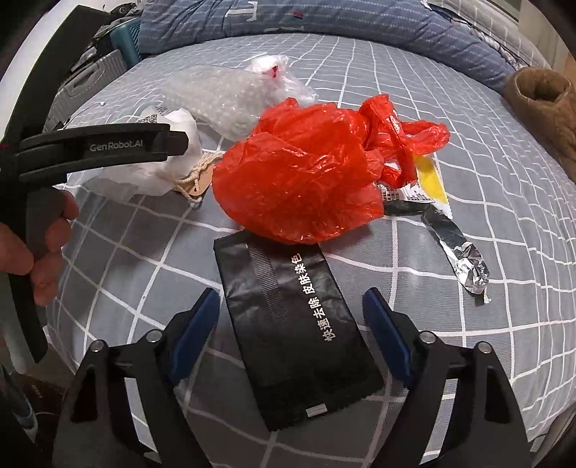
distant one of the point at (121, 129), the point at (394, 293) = point at (394, 293)
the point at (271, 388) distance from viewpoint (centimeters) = 8.3
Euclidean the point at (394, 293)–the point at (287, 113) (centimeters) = 10.3
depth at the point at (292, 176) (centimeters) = 7.4
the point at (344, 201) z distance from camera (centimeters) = 9.2
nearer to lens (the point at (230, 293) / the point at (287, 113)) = point at (287, 113)
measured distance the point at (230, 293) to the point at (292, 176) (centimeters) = 7.1
